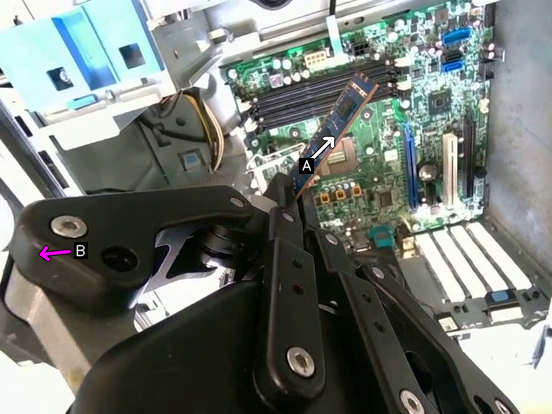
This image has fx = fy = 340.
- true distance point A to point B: 4 in.
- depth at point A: 6 in.
